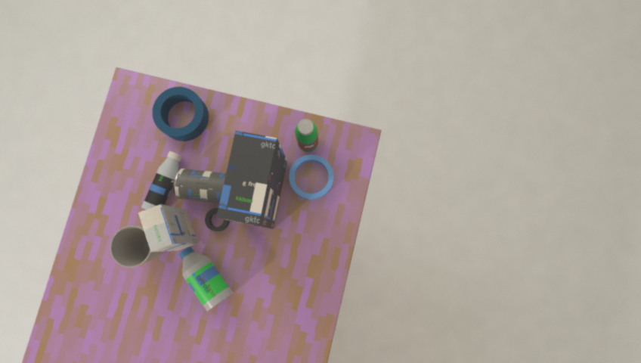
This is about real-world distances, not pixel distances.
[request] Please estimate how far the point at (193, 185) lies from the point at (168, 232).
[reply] approximately 6 inches
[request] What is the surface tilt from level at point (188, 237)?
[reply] approximately 90 deg
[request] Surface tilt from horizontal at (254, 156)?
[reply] approximately 0 deg
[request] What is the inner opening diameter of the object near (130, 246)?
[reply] approximately 3 inches
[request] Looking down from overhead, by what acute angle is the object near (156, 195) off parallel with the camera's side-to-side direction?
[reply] approximately 69 deg
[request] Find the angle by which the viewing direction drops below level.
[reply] approximately 82 deg
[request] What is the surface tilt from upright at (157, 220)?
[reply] approximately 90 deg
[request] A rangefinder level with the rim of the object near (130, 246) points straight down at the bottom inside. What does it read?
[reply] approximately 5 inches
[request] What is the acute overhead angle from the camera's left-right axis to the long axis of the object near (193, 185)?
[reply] approximately 6 deg
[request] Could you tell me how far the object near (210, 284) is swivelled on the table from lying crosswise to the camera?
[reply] approximately 53 deg
